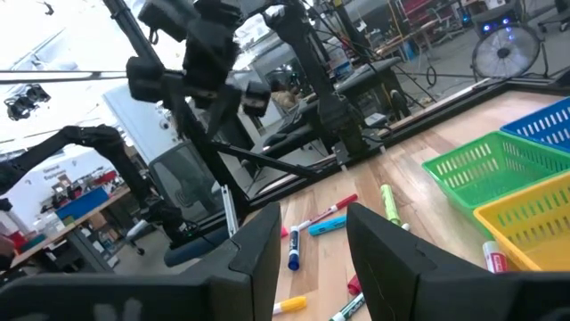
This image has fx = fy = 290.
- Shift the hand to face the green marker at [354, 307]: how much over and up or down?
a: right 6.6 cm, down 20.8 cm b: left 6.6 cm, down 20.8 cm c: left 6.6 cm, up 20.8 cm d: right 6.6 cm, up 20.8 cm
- a
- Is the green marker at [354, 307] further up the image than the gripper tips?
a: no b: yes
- a
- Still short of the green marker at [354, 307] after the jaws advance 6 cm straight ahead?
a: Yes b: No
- a
